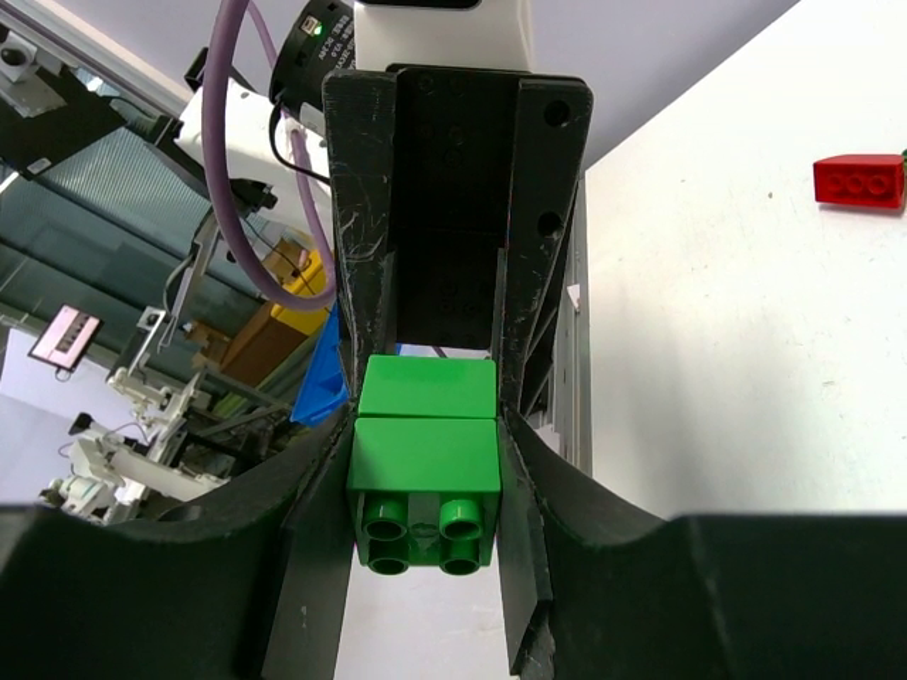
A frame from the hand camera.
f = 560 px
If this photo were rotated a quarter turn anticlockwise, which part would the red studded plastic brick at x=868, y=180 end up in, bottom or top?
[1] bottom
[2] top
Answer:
[2] top
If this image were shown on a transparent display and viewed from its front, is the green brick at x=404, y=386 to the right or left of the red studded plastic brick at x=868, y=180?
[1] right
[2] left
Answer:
[2] left
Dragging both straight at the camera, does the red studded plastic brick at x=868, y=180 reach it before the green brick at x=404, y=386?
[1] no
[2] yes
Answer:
[1] no
